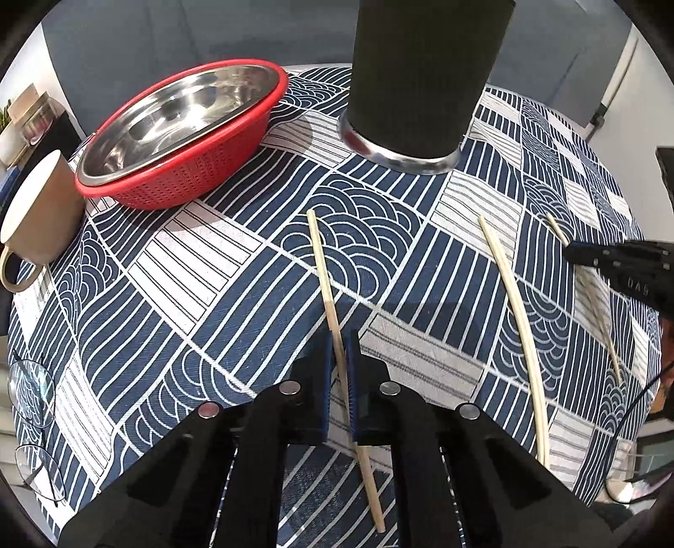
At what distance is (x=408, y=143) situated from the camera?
17.6cm

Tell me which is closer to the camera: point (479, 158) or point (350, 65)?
point (479, 158)

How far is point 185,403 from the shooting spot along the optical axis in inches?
4.30

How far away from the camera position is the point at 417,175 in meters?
0.191

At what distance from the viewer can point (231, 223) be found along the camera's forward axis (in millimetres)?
159

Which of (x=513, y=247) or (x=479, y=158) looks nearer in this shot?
(x=513, y=247)

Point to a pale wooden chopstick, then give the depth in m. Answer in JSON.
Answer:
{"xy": [322, 261], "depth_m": 0.151}

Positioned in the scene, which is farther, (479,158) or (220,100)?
(479,158)

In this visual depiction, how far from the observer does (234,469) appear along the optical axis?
0.045 meters

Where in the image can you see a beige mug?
[40, 210]

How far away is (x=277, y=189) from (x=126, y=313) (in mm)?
135

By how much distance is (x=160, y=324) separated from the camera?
12.6cm

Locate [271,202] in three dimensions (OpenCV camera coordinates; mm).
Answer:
(-45, -49, 167)

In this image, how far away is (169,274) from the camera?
0.140 metres

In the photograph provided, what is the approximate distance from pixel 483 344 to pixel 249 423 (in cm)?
13.5

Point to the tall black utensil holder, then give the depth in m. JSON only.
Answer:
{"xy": [425, 71], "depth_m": 0.120}

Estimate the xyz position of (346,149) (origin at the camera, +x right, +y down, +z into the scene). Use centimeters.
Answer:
(0.8, -10.4, 19.7)

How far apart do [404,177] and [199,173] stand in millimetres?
147

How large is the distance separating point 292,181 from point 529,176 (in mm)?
254

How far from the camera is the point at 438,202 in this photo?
177 millimetres
